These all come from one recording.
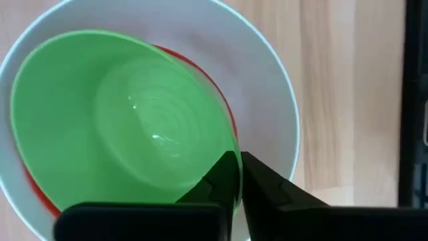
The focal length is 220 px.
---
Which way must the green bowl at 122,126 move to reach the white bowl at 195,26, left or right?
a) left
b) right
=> b
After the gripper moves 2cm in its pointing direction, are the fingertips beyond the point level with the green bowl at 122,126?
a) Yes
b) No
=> b
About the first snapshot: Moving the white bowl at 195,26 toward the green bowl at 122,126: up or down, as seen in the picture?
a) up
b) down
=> b
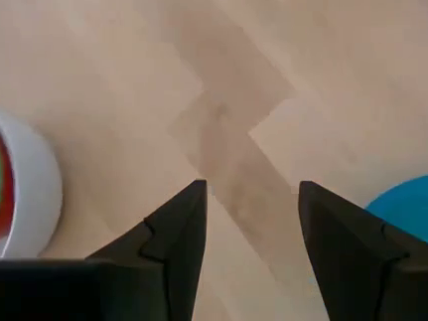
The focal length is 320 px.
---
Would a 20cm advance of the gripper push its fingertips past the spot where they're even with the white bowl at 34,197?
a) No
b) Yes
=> b
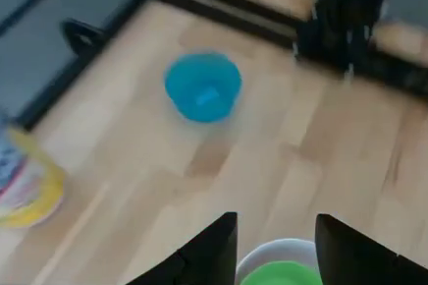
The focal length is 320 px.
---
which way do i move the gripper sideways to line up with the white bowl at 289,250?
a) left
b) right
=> b
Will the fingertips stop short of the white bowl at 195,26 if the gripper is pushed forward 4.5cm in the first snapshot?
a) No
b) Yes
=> b
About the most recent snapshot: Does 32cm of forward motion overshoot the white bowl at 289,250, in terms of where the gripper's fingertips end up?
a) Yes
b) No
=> a
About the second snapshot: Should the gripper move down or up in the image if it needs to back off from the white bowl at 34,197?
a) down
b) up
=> b
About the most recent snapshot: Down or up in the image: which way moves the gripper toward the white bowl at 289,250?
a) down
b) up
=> a
